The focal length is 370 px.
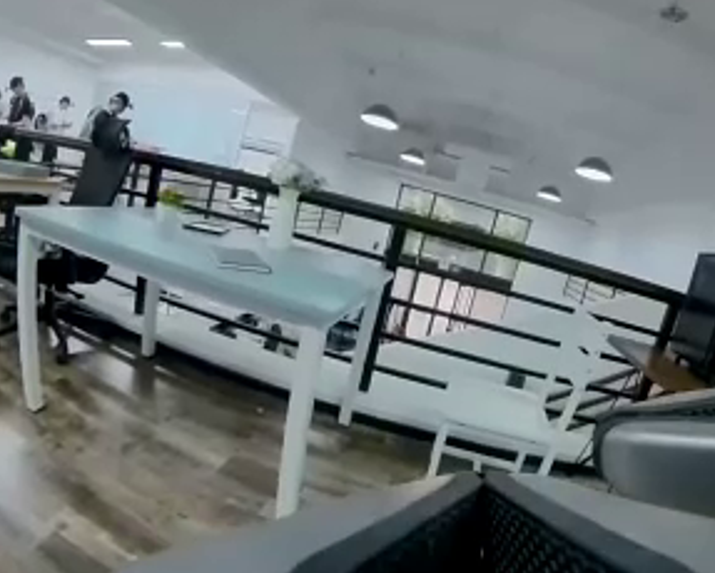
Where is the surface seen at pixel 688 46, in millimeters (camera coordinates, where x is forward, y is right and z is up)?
(2204, 2865, 2310)

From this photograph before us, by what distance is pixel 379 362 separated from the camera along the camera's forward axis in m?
1.927

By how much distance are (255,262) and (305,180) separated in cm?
46.3

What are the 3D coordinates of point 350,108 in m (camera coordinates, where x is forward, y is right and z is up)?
(5.396, -0.201, 2.627)

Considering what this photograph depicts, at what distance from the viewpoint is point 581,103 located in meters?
3.775

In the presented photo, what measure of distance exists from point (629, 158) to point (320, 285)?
15.727 ft

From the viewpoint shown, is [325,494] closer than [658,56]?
Yes

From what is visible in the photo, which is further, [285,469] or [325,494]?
[325,494]

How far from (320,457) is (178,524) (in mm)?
609

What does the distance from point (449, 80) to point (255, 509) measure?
498.0cm

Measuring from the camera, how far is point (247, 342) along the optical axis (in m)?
2.310

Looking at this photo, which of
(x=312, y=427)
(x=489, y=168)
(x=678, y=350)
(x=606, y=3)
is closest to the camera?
(x=678, y=350)

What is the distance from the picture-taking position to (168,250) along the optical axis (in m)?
1.090

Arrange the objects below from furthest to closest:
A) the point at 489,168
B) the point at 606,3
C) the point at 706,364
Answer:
the point at 489,168 → the point at 606,3 → the point at 706,364

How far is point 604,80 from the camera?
326.6cm

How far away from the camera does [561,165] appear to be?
4.512 meters

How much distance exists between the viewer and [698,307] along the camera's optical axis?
43.06 inches

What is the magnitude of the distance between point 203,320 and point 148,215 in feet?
3.364

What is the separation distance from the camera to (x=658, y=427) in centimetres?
8.4

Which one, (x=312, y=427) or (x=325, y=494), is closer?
(x=325, y=494)

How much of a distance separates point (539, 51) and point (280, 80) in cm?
313.4

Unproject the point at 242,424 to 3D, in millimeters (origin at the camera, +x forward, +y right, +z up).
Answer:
(1619, -508, -584)

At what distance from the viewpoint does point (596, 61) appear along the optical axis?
3059 mm
